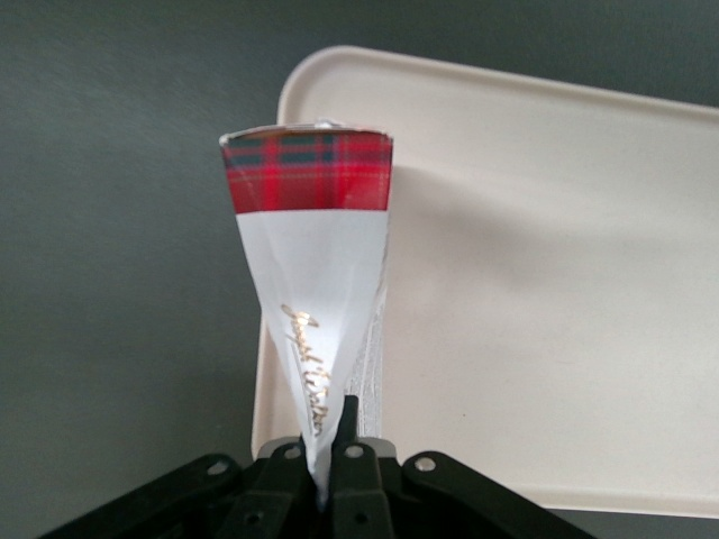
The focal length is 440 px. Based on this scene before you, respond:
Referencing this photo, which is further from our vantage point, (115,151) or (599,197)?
(599,197)

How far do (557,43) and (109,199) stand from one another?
0.830ft

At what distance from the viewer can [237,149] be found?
0.116 metres

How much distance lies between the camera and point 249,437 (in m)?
0.278

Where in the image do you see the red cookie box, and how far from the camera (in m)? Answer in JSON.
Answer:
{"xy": [309, 282], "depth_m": 0.116}

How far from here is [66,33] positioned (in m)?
0.212

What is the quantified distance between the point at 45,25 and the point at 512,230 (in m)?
0.262

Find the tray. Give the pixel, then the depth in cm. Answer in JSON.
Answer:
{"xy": [539, 271], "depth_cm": 26.0}

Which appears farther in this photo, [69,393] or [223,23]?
[69,393]

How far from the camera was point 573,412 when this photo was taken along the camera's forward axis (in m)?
0.286

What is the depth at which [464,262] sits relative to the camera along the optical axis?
255 mm

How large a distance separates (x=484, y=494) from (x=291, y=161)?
9.3cm

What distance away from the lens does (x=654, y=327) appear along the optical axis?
27.5 centimetres

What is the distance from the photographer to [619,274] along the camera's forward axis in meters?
0.264

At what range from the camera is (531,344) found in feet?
0.892

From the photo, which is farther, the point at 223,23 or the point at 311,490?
the point at 223,23

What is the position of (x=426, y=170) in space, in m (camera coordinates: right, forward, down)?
(0.035, 0.239, -0.058)

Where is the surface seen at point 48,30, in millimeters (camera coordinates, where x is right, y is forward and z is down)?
(-152, 211, -119)

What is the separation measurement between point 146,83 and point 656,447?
1.273 feet
